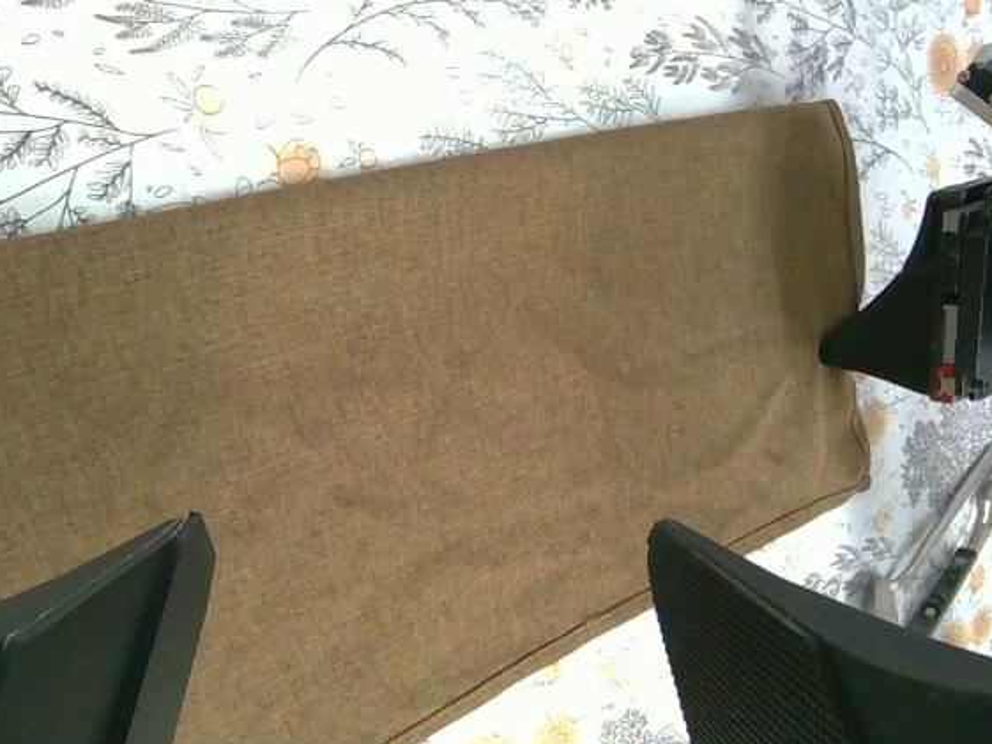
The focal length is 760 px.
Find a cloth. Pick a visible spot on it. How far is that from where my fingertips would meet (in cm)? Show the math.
Where the fingertips would meet: at (423, 528), depth ≈ 14.9 cm
Cloth: at (439, 366), depth ≈ 32.5 cm
Forward = object depth - fingertip depth = 32.5 - 14.9 = 17.6 cm
Right of the fingertips ≈ 0.4 cm
Down from the fingertips ≈ -4.7 cm
Straight-line distance = sqrt(forward^2 + right^2 + down^2) = sqrt(17.6^2 + 0.4^2 + (-4.7)^2) = 18.2 cm
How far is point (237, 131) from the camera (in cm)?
27.8
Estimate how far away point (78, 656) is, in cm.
9.5
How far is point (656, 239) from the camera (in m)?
0.377
